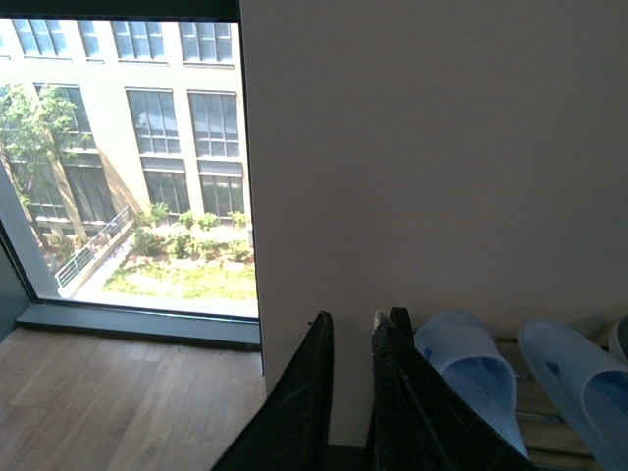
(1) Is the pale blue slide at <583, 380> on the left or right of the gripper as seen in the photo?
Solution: right
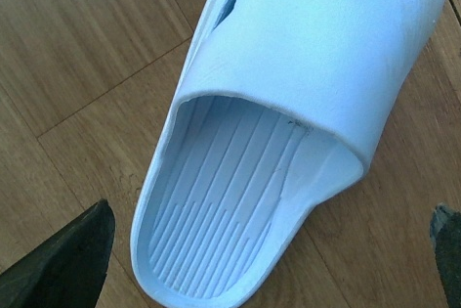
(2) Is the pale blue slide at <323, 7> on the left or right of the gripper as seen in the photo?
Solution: right
